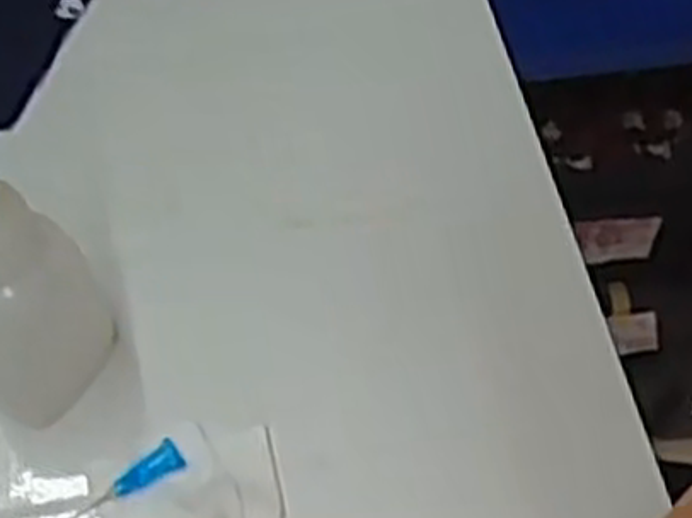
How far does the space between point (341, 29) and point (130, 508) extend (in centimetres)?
15.2

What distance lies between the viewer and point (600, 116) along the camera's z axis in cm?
101.6

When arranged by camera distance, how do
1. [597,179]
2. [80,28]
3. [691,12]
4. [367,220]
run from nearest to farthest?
[367,220], [80,28], [691,12], [597,179]

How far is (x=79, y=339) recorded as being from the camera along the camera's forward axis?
0.943 ft

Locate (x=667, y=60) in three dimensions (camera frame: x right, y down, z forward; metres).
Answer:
(0.217, -0.134, 0.912)

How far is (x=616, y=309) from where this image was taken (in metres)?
0.979

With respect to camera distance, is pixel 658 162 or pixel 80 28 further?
pixel 658 162

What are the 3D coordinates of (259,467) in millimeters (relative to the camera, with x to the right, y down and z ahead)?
(-20, 48, 294)

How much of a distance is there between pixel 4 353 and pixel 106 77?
110 millimetres

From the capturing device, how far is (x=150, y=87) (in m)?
0.361

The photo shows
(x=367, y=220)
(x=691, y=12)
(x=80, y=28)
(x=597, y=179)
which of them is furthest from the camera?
(x=597, y=179)

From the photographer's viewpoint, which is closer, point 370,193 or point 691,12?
point 370,193

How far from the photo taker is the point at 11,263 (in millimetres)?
266

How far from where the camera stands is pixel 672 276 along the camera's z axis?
0.950m

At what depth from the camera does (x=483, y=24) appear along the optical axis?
1.240 feet

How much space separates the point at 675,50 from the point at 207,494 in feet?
2.280

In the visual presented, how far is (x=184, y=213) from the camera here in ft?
1.103

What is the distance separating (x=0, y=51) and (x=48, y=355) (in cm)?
11.8

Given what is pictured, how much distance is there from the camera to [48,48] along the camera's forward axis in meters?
0.372

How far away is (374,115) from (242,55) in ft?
0.138

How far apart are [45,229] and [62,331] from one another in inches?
0.93

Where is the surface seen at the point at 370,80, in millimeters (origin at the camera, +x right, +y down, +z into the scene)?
(6, -48, 357)

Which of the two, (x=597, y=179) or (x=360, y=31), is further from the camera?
(x=597, y=179)
